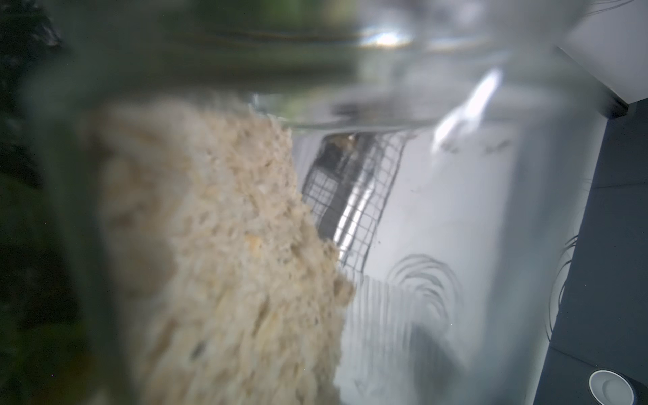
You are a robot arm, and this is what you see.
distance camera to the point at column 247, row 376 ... 2.5 in.
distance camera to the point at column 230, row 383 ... 2.8 in.
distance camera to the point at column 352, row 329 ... 9.5 in.
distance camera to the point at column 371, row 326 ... 9.9 in.
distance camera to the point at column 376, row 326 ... 9.9 in.
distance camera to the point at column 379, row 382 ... 2.6 in.
